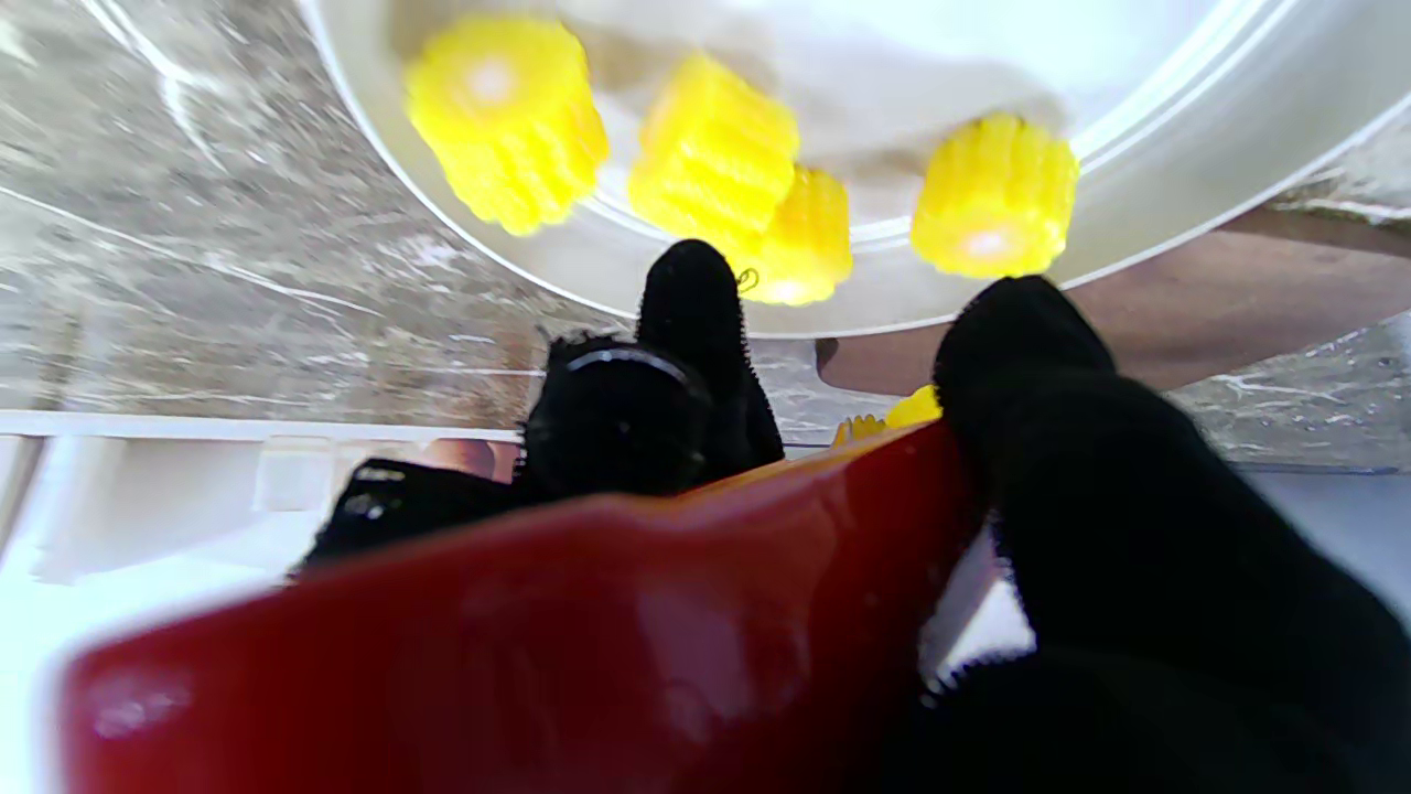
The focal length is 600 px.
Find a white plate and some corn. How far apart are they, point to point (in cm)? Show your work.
White plate: at (1203, 95), depth ≈ 17.0 cm
Corn: at (502, 111), depth ≈ 13.8 cm
Gap in the image plane ≈ 19.2 cm
Depth gap = 17.0 − 13.8 = 3.2 cm
Straight-line distance = √(gap in the image plane² + depth gap²) = √(19.2² + 3.2²) = 19.5 cm
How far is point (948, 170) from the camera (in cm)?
18.6
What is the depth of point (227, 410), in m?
0.523
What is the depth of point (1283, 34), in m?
0.152
